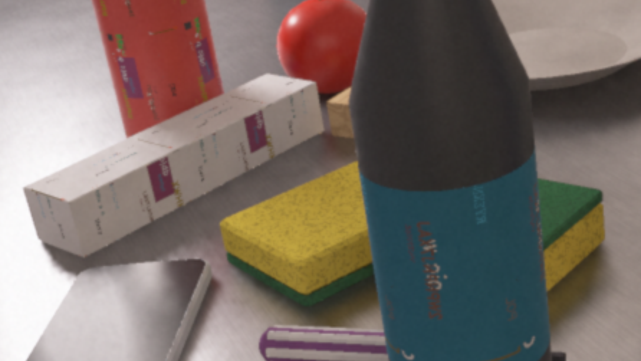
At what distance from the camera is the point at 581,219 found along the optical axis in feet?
1.723

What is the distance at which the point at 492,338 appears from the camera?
15.04 inches

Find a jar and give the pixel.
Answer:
(153, 23)

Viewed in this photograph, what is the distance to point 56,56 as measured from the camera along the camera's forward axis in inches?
39.20

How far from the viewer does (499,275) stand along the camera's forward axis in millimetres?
374
